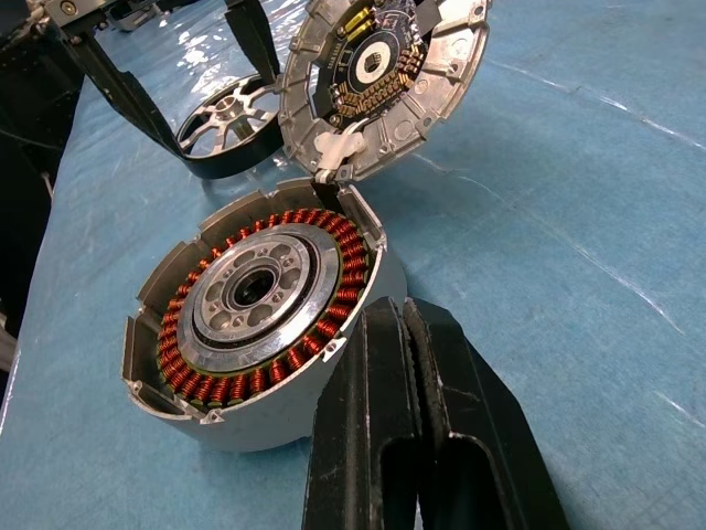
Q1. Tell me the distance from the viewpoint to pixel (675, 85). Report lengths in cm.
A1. About 17.1 cm

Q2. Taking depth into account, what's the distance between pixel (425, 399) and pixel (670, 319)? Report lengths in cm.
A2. About 8.8 cm

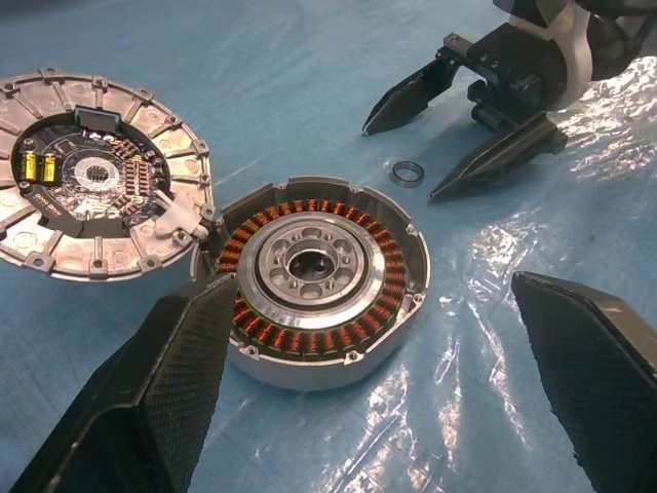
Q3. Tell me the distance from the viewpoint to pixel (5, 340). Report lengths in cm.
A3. About 16.9 cm

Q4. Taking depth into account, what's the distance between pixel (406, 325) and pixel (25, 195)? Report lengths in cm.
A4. About 14.2 cm

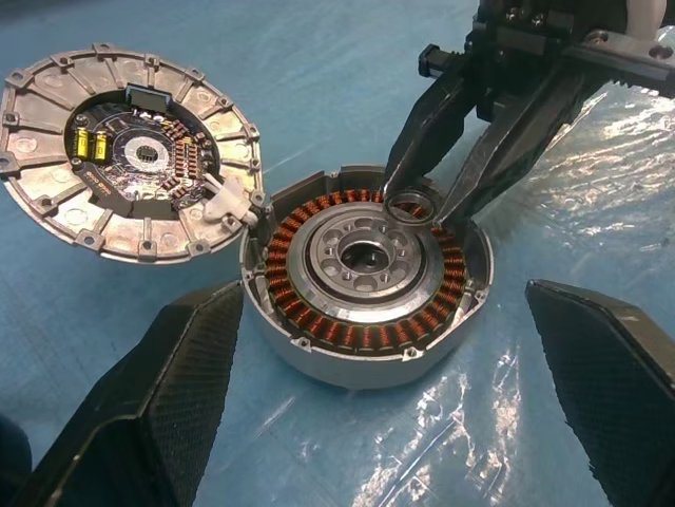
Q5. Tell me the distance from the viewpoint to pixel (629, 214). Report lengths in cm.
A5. About 21.7 cm

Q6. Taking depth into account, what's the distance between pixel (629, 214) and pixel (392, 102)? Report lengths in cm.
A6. About 15.7 cm

